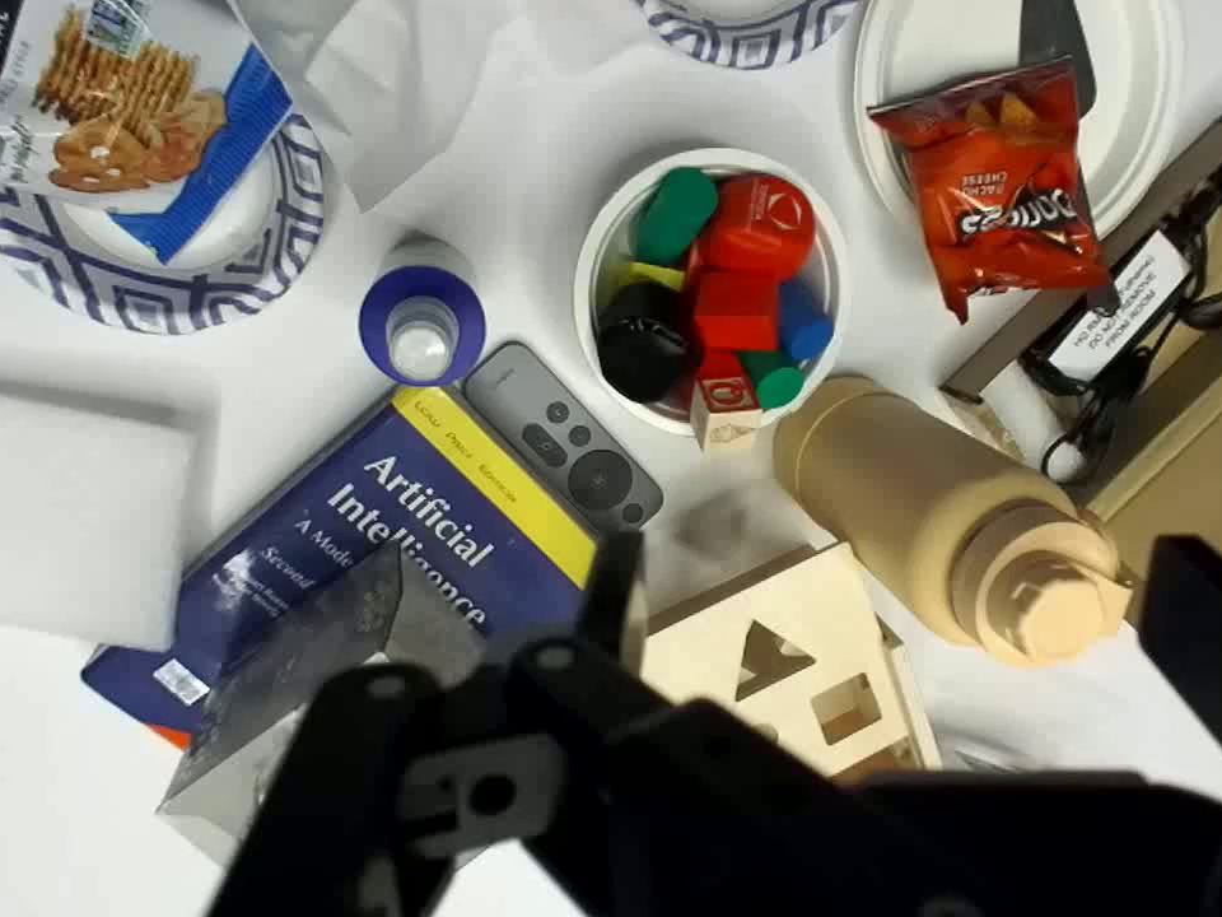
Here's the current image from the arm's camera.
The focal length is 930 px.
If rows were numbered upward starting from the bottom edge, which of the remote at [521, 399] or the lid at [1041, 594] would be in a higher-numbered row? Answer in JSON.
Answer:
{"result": "the remote"}
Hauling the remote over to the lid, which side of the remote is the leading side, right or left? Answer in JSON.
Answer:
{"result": "right"}
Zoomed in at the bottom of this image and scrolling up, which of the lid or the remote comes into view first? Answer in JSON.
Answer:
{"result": "the lid"}
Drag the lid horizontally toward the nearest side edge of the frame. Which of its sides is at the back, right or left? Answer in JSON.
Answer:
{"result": "left"}
